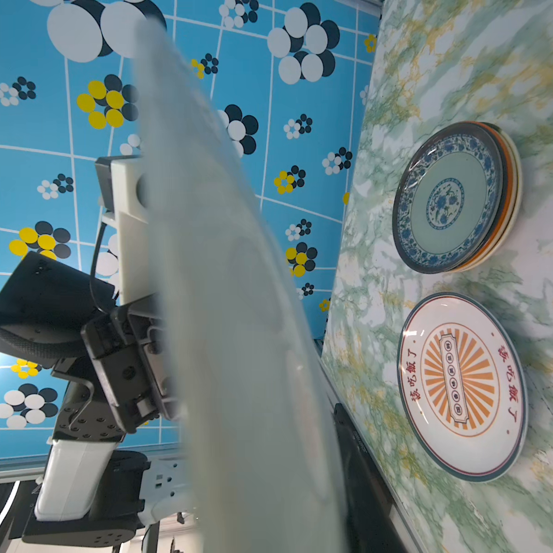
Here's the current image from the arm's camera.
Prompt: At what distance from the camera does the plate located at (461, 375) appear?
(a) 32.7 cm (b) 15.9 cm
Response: a

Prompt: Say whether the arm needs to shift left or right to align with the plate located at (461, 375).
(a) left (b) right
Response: b

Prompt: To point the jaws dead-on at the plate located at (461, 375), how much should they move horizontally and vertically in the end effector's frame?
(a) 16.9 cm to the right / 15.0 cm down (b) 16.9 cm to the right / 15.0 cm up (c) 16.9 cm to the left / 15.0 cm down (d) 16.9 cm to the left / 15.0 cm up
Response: a

